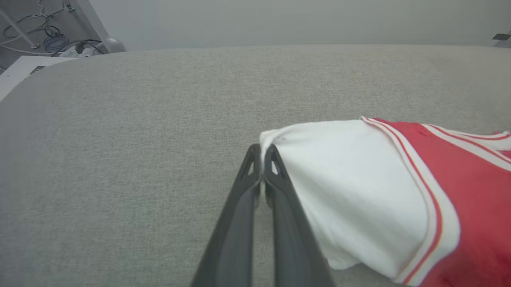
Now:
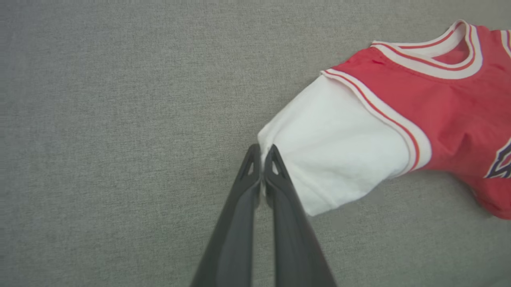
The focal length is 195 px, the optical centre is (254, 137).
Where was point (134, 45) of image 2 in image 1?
[161, 145]
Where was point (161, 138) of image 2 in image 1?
[173, 245]
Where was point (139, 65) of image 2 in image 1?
[163, 165]
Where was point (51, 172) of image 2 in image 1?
[61, 277]
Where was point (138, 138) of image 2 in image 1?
[151, 244]
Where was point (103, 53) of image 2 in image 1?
[132, 152]
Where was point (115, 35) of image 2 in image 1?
[146, 135]
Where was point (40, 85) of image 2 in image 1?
[70, 182]
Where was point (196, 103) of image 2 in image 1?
[212, 205]
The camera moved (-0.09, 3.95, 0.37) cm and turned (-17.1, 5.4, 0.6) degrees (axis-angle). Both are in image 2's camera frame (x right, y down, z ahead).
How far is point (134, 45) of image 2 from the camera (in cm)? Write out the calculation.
Match in image 1: (161, 145)
Lens distortion: small
Corrected for the turn = (161, 145) rotated by (17.1, -5.4, -0.6) degrees = (133, 86)
Parallax in y = 86 - 45 = 41 px
Pixels from centre = 86 - 137 = -51 px
Depth = (focal length * move down - pixels from centre * move ahead) / parallax = (195 * 3.95 - (-51) * 0.37) / 41 = (770.25 - (-18.87)) / 41 = 789.12 / 41 = 19.2 cm
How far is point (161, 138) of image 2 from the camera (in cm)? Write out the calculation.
Match in image 1: (173, 245)
Lens distortion: small
Corrected for the turn = (173, 245) rotated by (17.1, -5.4, -0.6) degrees = (162, 182)
Parallax in y = 182 - 138 = 44 px
Pixels from centre = 182 - 137 = 45 px
Depth = (focal length * move down - pixels from centre * move ahead) / parallax = (195 * 3.95 - 45 * 0.37) / 44 = (770.25 - 16.65) / 44 = 753.6 / 44 = 17.1 cm
